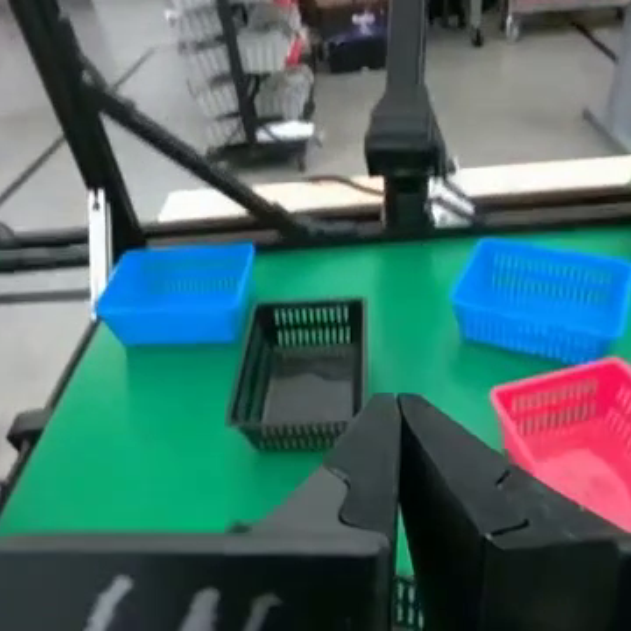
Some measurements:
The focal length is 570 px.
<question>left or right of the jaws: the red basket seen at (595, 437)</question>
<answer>It's right for the red basket seen at (595, 437).</answer>
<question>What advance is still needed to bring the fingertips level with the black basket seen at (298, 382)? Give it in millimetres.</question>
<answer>380 mm ahead.</answer>
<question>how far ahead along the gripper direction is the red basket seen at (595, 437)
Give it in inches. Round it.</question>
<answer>Approx. 12 in.</answer>
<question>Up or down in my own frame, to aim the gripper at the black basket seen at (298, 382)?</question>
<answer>The gripper should go down.</answer>
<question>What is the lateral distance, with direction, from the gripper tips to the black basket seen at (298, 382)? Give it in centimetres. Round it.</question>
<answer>That's 5 cm left.</answer>
